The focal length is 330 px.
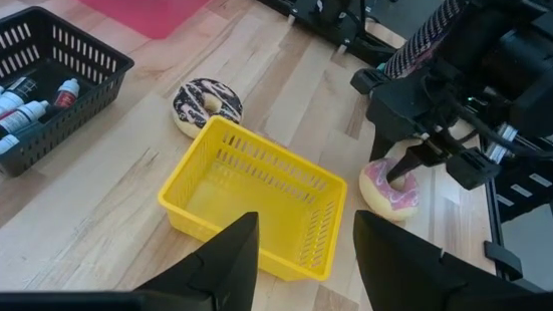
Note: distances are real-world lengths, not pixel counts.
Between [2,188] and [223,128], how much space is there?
19.2cm

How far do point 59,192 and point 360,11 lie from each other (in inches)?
21.52

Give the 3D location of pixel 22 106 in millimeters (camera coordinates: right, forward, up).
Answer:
(-232, 299, 44)

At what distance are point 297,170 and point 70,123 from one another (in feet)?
0.724

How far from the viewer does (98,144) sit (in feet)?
1.069

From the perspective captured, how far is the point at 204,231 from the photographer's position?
0.268 metres

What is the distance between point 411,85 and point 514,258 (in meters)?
0.310

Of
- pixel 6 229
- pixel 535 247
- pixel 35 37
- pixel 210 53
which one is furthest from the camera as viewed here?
pixel 535 247

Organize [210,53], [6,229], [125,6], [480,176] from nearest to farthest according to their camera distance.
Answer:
[6,229] < [480,176] < [125,6] < [210,53]

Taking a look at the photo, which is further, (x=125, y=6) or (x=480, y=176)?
(x=125, y=6)

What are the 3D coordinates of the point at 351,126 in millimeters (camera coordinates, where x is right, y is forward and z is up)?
(113, 489, 43)

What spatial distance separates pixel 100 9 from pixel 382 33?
21.36 inches

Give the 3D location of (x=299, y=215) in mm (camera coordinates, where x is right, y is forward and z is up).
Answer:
(26, 359, -67)

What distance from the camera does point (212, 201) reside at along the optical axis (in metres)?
0.332

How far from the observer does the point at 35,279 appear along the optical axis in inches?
9.50

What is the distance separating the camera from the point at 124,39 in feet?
1.399

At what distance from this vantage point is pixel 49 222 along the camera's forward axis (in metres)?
0.268

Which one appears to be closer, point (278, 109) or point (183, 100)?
point (183, 100)

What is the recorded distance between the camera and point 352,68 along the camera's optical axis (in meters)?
0.589

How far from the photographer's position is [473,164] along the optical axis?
307 mm

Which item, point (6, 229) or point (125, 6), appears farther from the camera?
point (125, 6)

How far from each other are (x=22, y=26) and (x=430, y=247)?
40.4 centimetres

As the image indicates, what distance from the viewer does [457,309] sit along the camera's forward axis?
0.054 m
